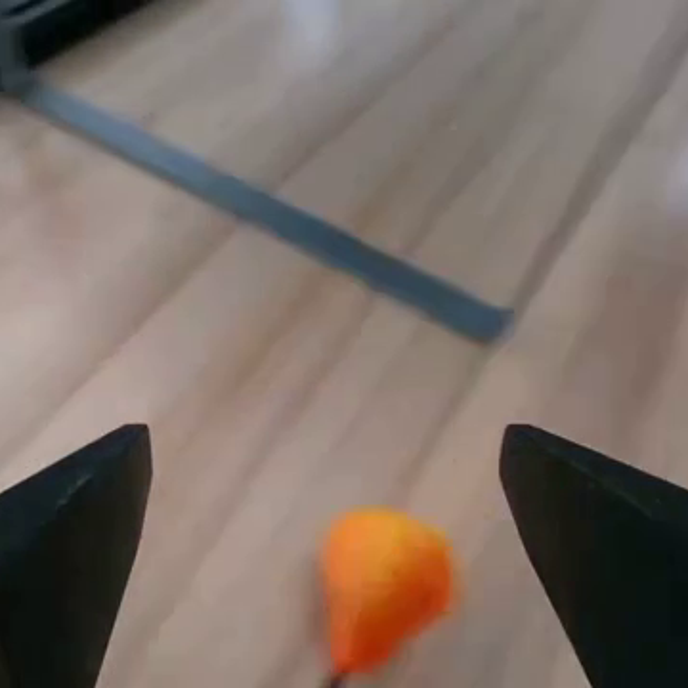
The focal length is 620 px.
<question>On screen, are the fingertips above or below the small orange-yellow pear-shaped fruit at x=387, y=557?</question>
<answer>above</answer>
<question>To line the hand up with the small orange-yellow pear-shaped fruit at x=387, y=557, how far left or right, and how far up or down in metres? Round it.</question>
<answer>0.01 m to the right, 0.03 m down</answer>
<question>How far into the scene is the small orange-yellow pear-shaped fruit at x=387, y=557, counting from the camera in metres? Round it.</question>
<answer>0.13 m</answer>
